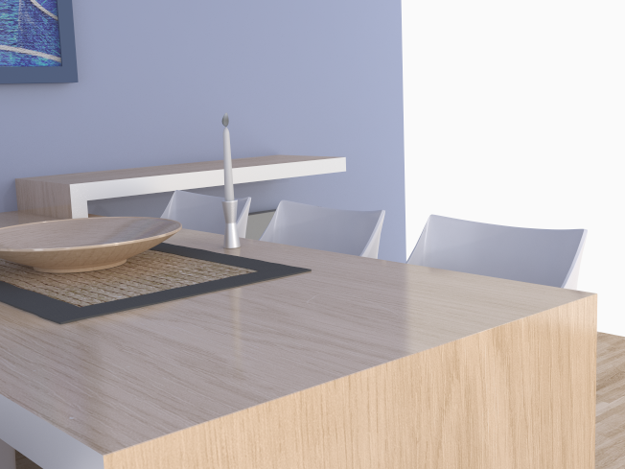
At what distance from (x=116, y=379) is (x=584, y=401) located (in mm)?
875

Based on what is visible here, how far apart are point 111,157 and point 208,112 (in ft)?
1.70

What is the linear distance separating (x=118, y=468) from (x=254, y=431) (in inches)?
7.4

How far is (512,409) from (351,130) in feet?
10.0

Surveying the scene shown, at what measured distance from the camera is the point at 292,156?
3.87 metres

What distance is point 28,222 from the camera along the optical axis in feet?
9.42

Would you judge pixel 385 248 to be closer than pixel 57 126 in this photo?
No

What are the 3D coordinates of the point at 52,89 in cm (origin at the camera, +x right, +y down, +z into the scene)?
(-101, -56, 327)

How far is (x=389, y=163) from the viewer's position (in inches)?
180

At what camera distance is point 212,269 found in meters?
1.92

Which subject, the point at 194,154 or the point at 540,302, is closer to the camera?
the point at 540,302

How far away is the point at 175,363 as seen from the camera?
4.03 ft

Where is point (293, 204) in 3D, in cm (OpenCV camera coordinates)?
(-6, -9, 258)

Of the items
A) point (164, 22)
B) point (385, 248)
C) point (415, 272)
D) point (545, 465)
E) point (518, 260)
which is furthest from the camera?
point (385, 248)

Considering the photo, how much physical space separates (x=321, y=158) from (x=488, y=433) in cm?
239

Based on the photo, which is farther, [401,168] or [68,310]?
[401,168]

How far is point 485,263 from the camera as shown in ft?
6.83

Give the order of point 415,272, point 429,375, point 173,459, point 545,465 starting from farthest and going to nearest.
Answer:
point 415,272 > point 545,465 > point 429,375 > point 173,459

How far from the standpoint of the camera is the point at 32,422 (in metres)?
1.05

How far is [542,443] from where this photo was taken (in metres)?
1.49

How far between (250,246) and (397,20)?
104 inches

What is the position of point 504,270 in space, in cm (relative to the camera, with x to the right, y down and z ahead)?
(46, 9, 205)

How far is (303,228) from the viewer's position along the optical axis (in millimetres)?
2561
